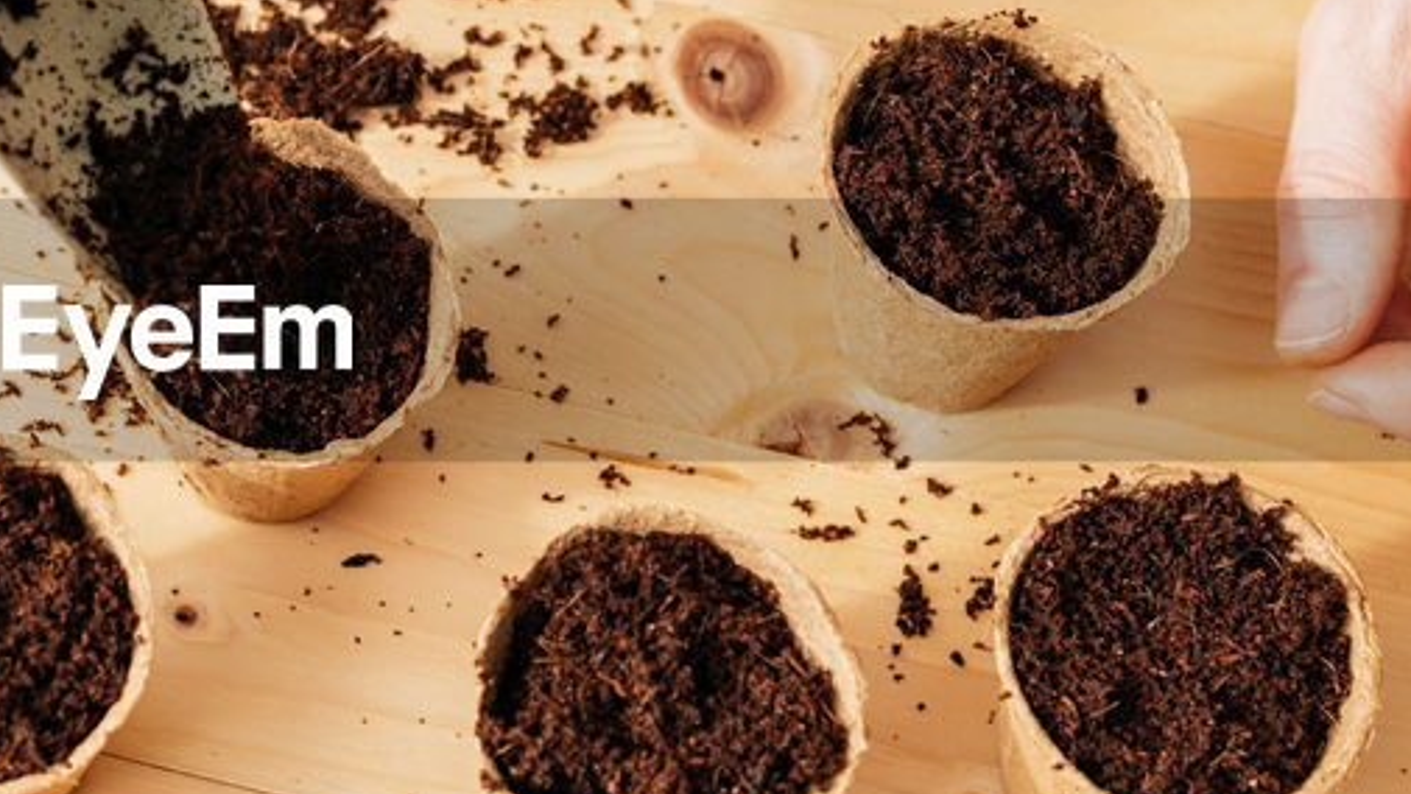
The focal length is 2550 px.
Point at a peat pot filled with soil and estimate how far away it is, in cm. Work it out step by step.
Position in the image: (283, 261)
Edges: (199, 113), (350, 485)
Span in pixels = sqrt((350 - 199)^2 + (485 - 113)^2) = 401 px
Physical span: about 7.5 cm
Distance from the camera = focal length * physical span / span in pixels = 2550 * 7.5 / 401 = 47.7 cm
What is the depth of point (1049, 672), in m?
0.468
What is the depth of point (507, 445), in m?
0.516
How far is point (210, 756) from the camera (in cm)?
48.9
